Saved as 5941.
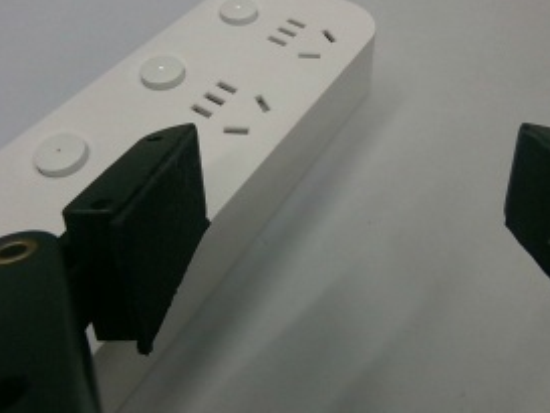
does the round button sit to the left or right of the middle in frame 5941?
Left

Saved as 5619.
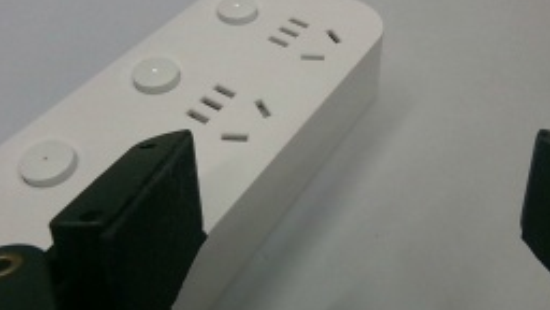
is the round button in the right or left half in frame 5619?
Left

